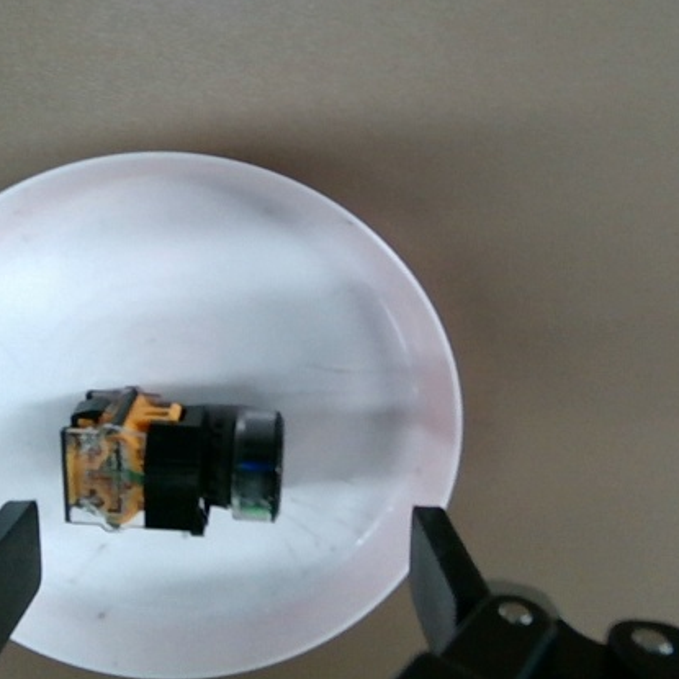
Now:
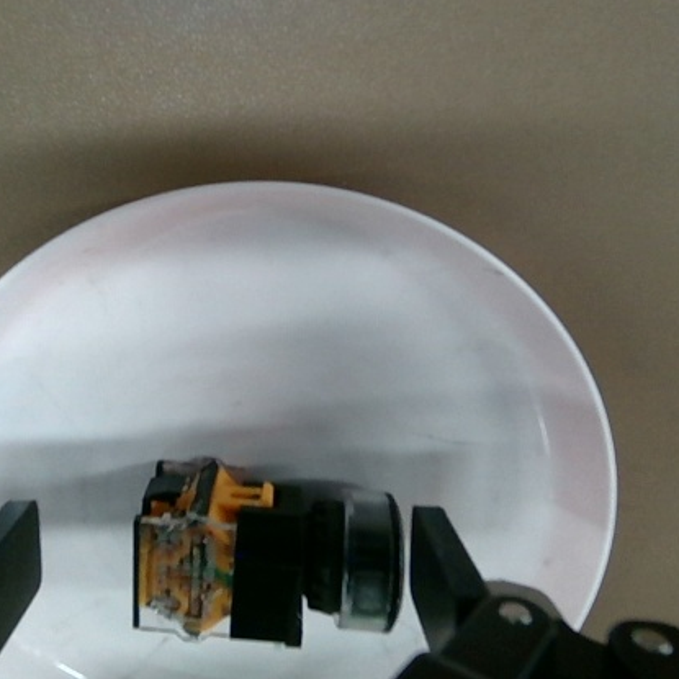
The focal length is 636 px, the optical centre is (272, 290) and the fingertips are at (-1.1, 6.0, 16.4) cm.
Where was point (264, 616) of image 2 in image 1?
[172, 510]
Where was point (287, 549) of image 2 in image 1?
[187, 453]
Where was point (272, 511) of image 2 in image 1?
[177, 423]
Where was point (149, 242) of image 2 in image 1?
[72, 205]
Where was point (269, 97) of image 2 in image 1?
[164, 83]
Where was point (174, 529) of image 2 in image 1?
[94, 438]
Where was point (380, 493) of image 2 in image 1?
[270, 411]
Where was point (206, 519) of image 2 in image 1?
[121, 428]
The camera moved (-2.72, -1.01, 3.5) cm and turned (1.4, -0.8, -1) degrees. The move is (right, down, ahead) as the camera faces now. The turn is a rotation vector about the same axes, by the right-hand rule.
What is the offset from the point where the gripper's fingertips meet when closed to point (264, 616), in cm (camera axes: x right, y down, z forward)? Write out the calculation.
In image 1: (172, 510)
Lens distortion: small
With the camera's turn undone = (172, 510) rotated by (-1.4, 0.8, 1) degrees = (176, 525)
Parallax in y = 525 − 616 = -91 px
Pixels from centre = 525 − 290 = 235 px
Depth = (focal length × move down − pixels from centre × move ahead) ÷ parallax = (636 × (-1.01) − 235 × 3.5) ÷ (-91) = (-642.36 − 822.5) ÷ (-91) = -1464.86 ÷ (-91) = 16.1 cm
Right of the camera = (x − centre x) × depth ÷ focal length = (264 − 272) × 16.1 ÷ 636 = -0.2 cm
Down from the camera = (y − centre y) × depth ÷ focal length = (616 − 290) × 16.1 ÷ 636 = 8.3 cm
Offset = (right, down, depth) − fingertips = (-0.2, 8.3, 16.1) − (-1.1, 6.0, 16.4) = (0.9, 2.3, -0.3) cm
Between the fingers? no
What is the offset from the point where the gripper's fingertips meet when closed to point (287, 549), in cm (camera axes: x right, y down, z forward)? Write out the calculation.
In image 1: (187, 453)
Lens distortion: small
With the camera's turn undone = (187, 453) rotated by (-1.4, 0.8, 1) degrees = (193, 468)
Parallax in x = 193 − 287 = -94 px
Pixels from centre = 193 − 272 = -79 px
Depth = (focal length × move right − pixels from centre × move ahead) ÷ parallax = (636 × (-2.72) − (-79) × 3.5) ÷ (-94) = (-1729.92 − (-276.5)) ÷ (-94) = -1453.42 ÷ (-94) = 15.5 cm
Right of the camera = (x − centre x) × depth ÷ focal length = (287 − 272) × 15.5 ÷ 636 = 0.4 cm
Down from the camera = (y − centre y) × depth ÷ focal length = (549 − 290) × 15.5 ÷ 636 = 6.3 cm
Offset = (right, down, depth) − fingertips = (0.4, 6.3, 15.5) − (-1.1, 6.0, 16.4) = (1.5, 0.3, -0.9) cm
Between the fingers? yes
